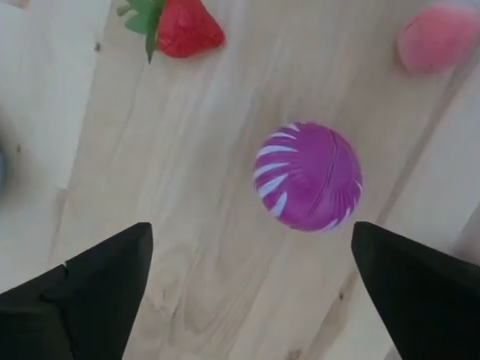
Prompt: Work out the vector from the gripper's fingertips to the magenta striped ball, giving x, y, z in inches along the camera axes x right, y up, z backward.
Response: (1.1, 0.8, -1.4)

